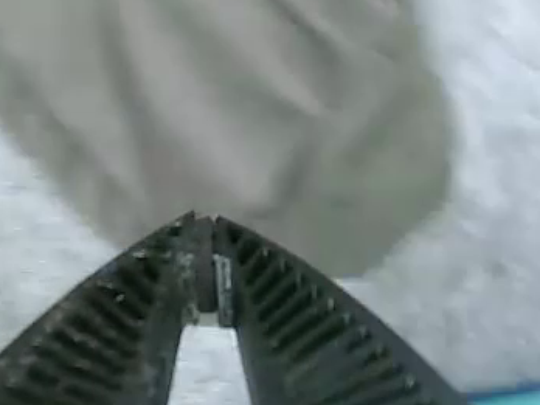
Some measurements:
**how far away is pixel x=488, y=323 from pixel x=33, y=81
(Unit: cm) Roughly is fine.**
Somewhere around 17 centimeters.

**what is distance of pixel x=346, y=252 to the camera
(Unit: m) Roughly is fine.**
The depth is 0.23 meters.

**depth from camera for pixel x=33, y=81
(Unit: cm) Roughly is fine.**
Depth: 19 centimeters.

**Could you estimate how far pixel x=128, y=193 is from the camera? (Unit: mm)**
Looks like 207 millimeters.

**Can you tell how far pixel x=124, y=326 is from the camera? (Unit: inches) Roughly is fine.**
4 inches from the camera.

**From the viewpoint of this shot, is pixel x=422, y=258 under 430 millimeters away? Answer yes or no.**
Yes.

